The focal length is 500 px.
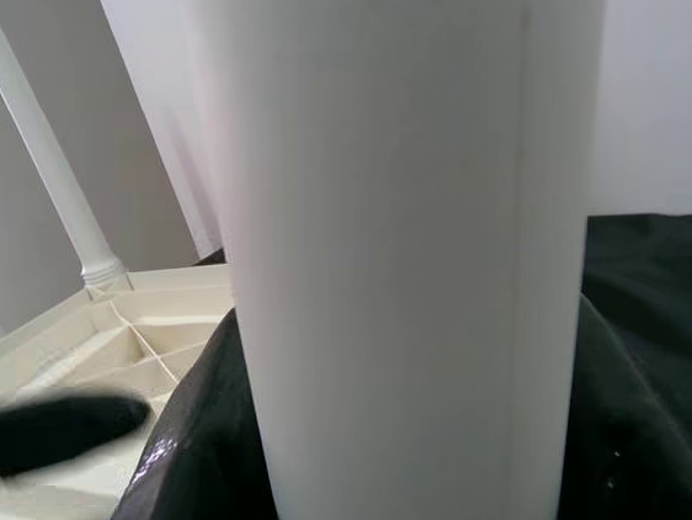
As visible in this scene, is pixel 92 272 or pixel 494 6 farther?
pixel 92 272

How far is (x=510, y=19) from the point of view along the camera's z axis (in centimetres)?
4.7

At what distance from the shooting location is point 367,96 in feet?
0.16

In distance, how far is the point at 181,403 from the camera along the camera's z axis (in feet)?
0.21

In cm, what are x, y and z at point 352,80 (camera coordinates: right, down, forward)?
(0.1, -1.8, 4.8)

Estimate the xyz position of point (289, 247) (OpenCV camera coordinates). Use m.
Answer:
(-0.006, -0.001, 0.057)

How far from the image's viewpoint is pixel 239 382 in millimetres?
63

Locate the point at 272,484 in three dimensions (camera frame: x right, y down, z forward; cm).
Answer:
(-0.9, 2.8, 6.2)

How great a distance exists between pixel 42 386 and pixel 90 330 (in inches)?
4.00

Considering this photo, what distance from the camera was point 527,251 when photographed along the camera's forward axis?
5.7 centimetres

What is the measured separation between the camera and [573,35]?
0.163 ft

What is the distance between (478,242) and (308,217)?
0.74 inches

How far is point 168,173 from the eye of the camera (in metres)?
0.78

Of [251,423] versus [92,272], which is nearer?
[251,423]

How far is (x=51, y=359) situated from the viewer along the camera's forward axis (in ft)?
1.55

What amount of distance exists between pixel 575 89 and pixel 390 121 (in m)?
0.02

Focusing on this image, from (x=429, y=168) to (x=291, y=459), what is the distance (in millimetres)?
37

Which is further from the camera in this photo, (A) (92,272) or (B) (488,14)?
(A) (92,272)

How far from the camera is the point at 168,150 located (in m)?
0.76
